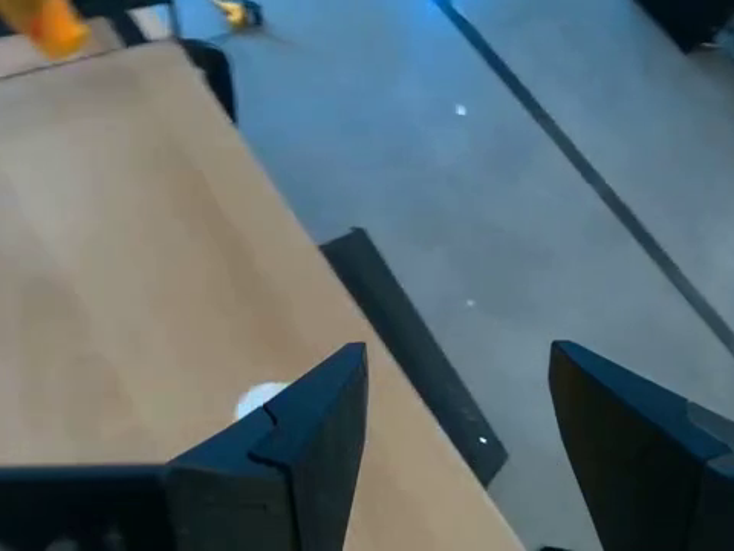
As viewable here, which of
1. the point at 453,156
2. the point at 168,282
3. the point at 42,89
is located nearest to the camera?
the point at 168,282

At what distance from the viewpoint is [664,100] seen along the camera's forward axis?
1964 millimetres

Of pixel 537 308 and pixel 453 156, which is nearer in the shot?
pixel 537 308

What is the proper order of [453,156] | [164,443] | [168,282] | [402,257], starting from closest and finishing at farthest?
[164,443] < [168,282] < [402,257] < [453,156]

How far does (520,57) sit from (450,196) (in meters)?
0.770

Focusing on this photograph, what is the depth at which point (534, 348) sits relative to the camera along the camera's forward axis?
4.593 feet

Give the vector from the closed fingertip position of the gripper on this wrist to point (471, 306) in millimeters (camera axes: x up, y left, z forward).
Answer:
(-72, -285, 1312)

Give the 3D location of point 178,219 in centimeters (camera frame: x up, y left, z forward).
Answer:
(3.0, 10.2, 28.1)

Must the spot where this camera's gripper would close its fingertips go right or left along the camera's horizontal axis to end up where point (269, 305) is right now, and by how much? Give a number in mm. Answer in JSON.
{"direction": "left", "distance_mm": 73}

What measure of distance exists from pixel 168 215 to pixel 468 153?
4.881 feet

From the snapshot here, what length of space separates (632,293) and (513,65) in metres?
0.981

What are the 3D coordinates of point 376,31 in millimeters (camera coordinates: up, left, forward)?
(888, -40, 1801)

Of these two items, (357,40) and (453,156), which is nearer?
(453,156)

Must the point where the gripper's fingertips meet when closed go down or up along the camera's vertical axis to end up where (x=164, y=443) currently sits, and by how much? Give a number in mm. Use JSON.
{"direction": "down", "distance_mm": 59}

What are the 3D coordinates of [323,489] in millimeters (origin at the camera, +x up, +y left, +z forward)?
(-31, 6, 74)

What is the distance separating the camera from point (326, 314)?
27.5 cm

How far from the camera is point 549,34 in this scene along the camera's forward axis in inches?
78.06

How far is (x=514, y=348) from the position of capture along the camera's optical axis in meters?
1.388

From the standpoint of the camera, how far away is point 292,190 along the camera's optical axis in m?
1.476

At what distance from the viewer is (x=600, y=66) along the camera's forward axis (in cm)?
196.2

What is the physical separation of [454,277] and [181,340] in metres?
1.240

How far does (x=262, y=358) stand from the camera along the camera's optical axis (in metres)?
0.263

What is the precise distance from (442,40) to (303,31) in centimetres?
52.0

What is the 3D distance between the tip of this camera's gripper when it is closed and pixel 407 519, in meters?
0.167

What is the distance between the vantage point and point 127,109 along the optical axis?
11.91 inches

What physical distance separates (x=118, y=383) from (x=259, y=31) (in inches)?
67.49

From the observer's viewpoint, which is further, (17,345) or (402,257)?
(402,257)
